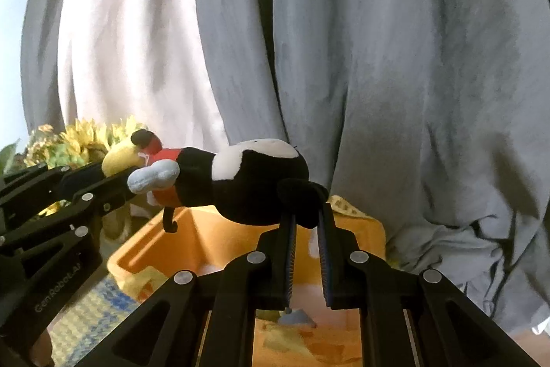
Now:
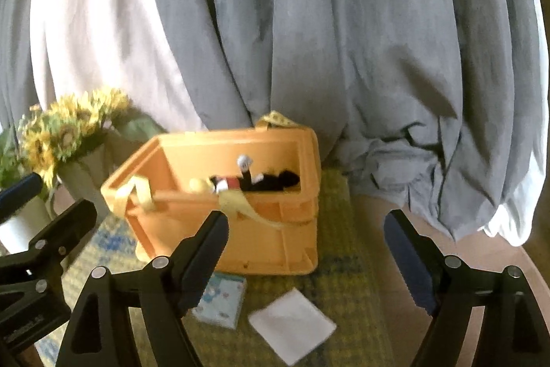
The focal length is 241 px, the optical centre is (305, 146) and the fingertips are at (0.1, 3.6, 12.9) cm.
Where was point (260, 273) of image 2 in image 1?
out of view
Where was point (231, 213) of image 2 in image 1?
[277, 348]
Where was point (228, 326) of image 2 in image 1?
out of view
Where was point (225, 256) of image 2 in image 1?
[255, 358]
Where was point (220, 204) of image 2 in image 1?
[266, 339]
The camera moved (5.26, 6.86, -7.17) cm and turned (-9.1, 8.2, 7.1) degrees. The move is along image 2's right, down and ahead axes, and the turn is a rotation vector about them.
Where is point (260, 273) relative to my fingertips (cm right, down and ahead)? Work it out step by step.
Same point in image 1: out of view, so can't triangulate
Depth by eye ~ 28.8 cm
Right of the camera ~ -6.1 cm
Down from the camera ~ 17.0 cm
From the fingertips = (right, down, depth) - fingertips = (-6.1, 17.0, 28.8) - (0.1, 3.6, 12.9) = (-6.2, 13.4, 15.9) cm
Between the fingers? no
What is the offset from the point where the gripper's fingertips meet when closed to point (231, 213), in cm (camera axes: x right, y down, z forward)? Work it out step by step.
Same point in image 1: (277, 348)
Lens distortion: too large to triangulate
Depth by eye ~ 23.1 cm
Right of the camera ~ -7.6 cm
Down from the camera ~ 6.8 cm
From the fingertips = (right, down, depth) - fingertips = (-7.6, 6.8, 23.1) - (0.1, 3.6, 12.9) = (-7.7, 3.2, 10.2) cm
Between the fingers? no
